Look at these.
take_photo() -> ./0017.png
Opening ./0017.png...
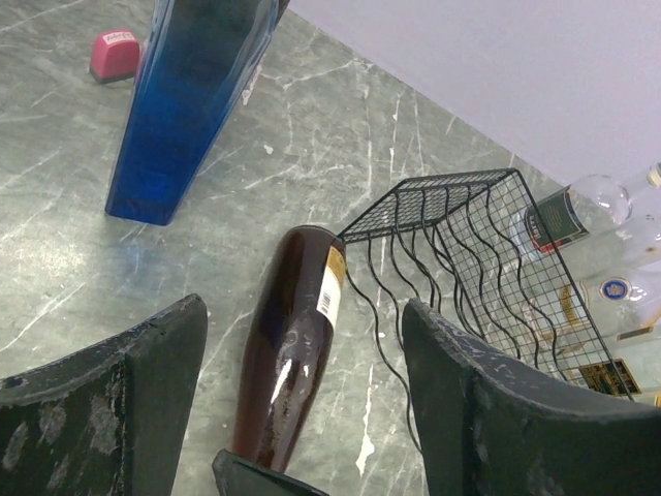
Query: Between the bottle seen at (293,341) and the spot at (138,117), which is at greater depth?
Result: the bottle seen at (293,341)
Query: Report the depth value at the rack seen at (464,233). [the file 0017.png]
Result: 67.8cm
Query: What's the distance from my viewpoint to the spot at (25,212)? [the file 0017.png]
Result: 37.4cm
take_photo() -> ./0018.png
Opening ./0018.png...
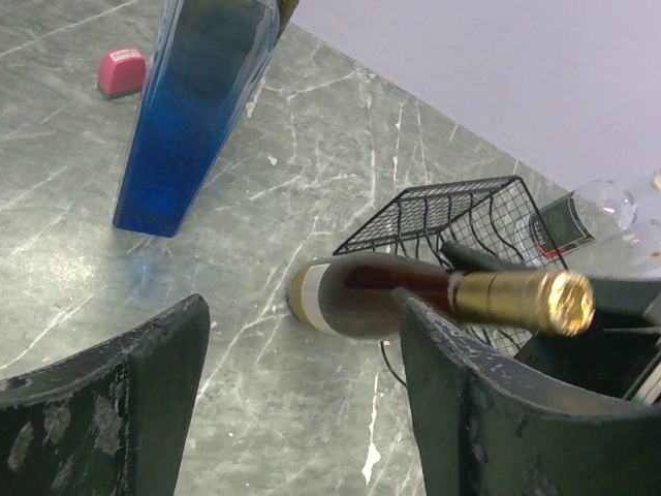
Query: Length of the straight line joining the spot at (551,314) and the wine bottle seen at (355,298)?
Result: 16.9cm
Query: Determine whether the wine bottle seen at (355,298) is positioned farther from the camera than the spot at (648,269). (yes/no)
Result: no
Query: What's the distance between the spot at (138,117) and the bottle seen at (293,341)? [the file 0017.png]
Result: 19.8cm
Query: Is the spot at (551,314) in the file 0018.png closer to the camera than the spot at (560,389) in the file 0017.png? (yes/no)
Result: no
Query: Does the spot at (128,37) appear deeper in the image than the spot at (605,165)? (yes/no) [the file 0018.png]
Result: no
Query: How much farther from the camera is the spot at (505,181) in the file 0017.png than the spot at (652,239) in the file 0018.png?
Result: 21.1cm
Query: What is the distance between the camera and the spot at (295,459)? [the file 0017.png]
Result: 41.4cm
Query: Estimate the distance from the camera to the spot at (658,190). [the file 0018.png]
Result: 59.5cm
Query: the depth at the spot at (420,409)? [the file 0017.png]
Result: 12.1cm
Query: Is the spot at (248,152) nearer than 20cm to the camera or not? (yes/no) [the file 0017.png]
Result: no
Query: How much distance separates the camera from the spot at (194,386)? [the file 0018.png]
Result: 13.1cm
